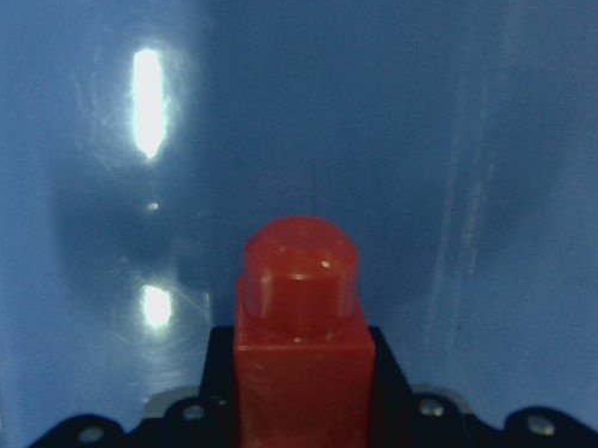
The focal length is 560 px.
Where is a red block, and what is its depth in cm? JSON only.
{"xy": [303, 340], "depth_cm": 12.4}
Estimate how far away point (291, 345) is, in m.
0.122
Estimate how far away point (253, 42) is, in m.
0.133
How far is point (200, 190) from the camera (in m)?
0.144
